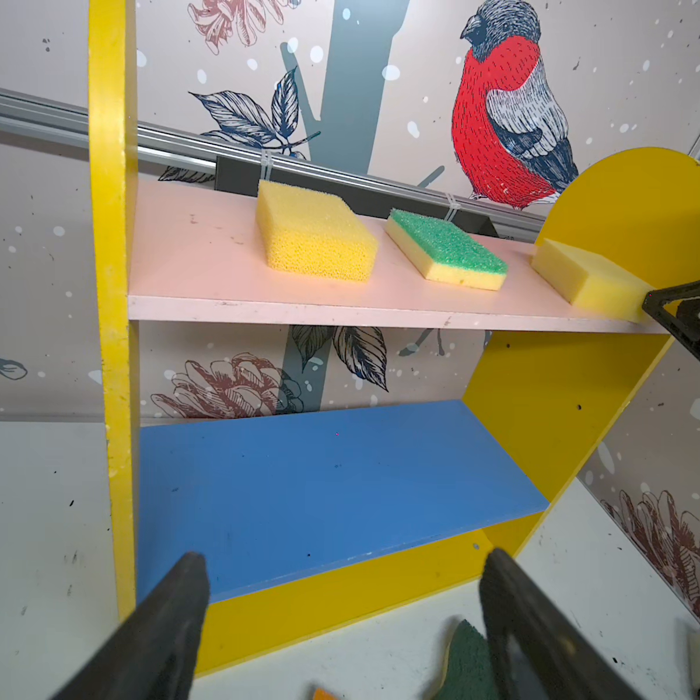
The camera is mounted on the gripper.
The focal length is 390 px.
<question>How far off is the blue board located at (329, 485) from the hand's fingertips, in m? Reply in plain English.</question>
<answer>I estimate 0.380 meters.</answer>
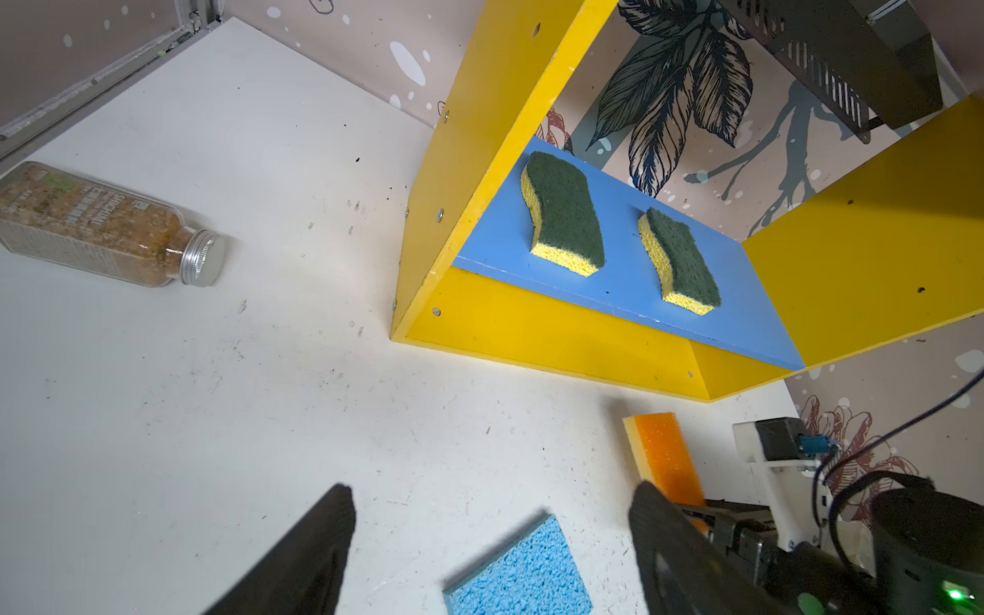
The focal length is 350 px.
<question>How far off is the bottle from the hand's fingertips, in m? Reply in plain English.</question>
<answer>I estimate 0.317 meters.</answer>
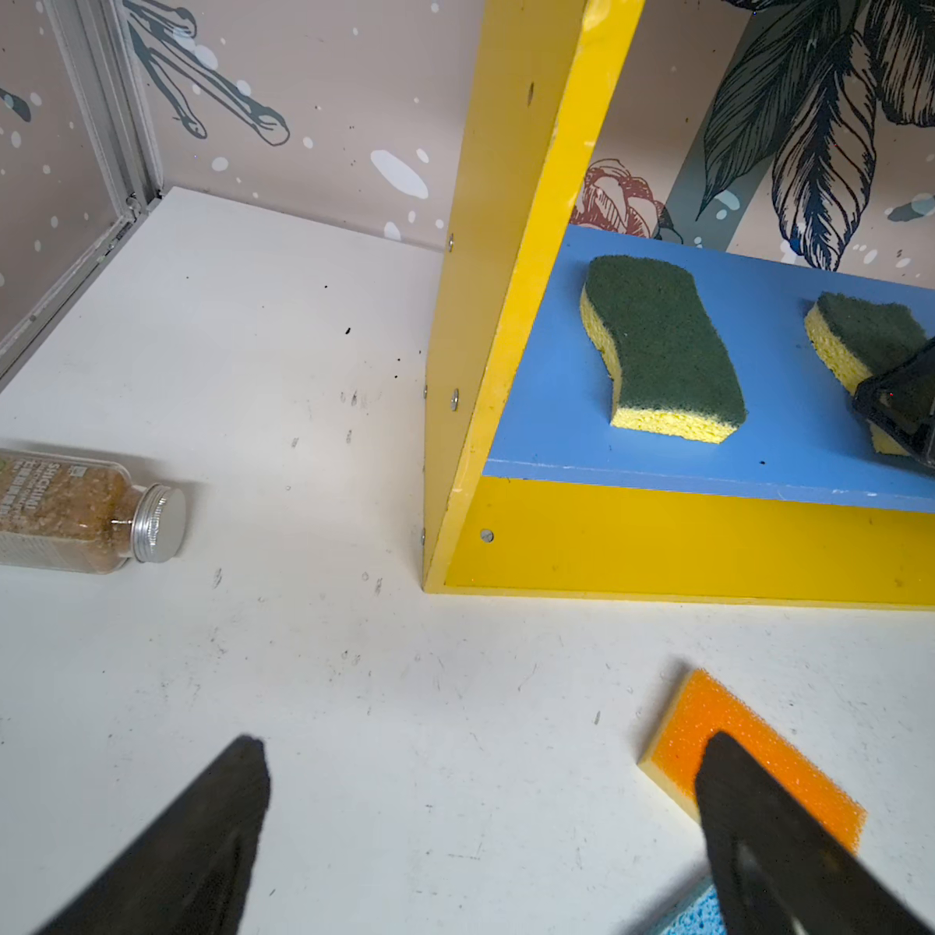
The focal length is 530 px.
<question>How far off is the brownish bottle from the hand's fingertips, in m? Reply in plain English.</question>
<answer>I estimate 0.295 meters.</answer>
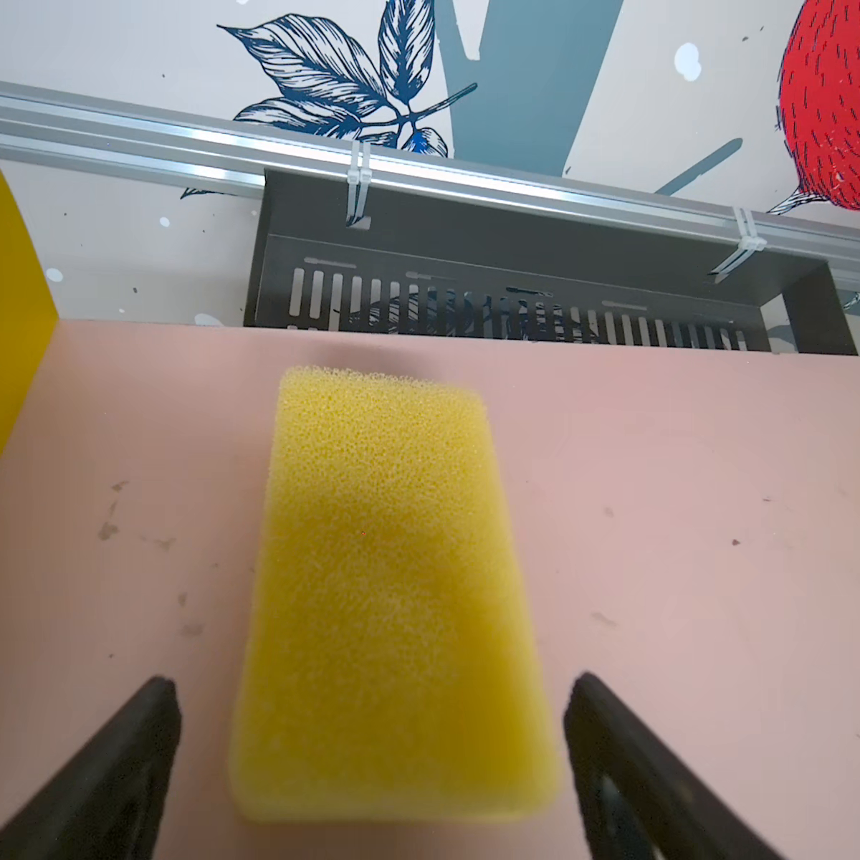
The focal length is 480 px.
<question>How far off is the yellow sponge from the hand's fingertips, in m? Reply in plain English.</question>
<answer>I estimate 0.029 meters.</answer>
